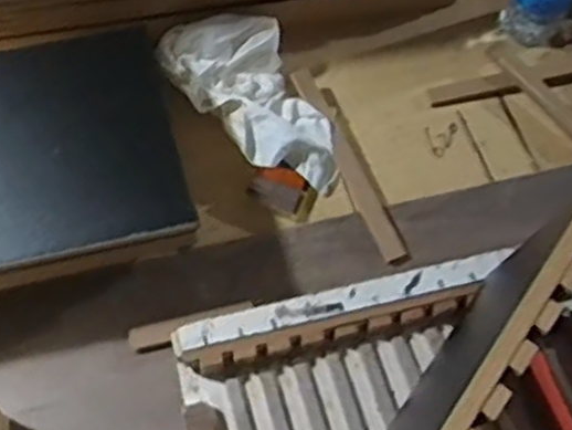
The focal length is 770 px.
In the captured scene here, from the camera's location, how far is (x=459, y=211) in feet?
2.73

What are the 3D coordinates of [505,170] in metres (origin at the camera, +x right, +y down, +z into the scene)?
(0.237, -0.050, 0.882)

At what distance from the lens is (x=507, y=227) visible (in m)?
0.83

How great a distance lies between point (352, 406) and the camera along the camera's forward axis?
0.72 metres

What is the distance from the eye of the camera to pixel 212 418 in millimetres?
704

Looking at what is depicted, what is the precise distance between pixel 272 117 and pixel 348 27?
24.5 cm

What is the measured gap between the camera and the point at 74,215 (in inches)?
27.01

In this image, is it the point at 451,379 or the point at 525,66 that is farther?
the point at 525,66

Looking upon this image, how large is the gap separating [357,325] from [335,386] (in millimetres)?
58

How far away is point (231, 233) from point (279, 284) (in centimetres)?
7.5

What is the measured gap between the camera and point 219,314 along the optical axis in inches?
28.47

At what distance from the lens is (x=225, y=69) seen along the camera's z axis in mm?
828

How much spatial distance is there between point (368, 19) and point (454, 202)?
28.9 centimetres

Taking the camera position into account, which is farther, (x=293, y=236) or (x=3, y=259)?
(x=293, y=236)

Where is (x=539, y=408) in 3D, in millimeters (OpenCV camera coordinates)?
(220, 169, 730)

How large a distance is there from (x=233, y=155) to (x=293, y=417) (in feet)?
0.90

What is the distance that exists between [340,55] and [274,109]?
12.6cm

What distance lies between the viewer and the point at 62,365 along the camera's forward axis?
28.76 inches

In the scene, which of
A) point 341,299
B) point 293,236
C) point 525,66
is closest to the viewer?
point 341,299

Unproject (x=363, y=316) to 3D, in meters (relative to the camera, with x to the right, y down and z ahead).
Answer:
(0.069, 0.092, 0.728)

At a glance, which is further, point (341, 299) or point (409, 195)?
point (409, 195)

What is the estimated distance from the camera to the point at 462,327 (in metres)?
0.74

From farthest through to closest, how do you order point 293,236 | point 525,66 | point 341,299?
1. point 525,66
2. point 293,236
3. point 341,299
